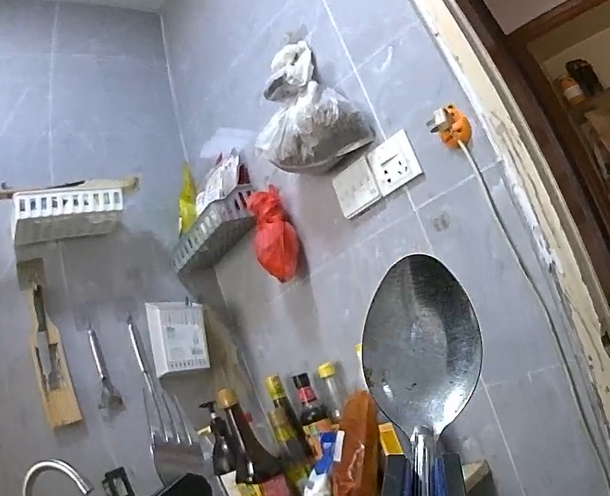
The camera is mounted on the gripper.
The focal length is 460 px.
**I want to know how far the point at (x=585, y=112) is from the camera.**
The camera is 159.2 centimeters from the point at (x=585, y=112).

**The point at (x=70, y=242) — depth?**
It's about 95.0 centimeters away.

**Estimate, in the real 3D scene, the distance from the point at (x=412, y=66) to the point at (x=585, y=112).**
~131.5 centimeters

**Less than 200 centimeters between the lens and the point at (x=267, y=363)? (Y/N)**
Y.

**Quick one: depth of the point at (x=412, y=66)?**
About 72.1 centimeters from the camera.

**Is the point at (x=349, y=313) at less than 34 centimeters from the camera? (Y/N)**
N.

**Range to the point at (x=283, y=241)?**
About 86.7 centimeters from the camera.

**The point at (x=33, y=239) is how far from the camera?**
About 86.3 centimeters.

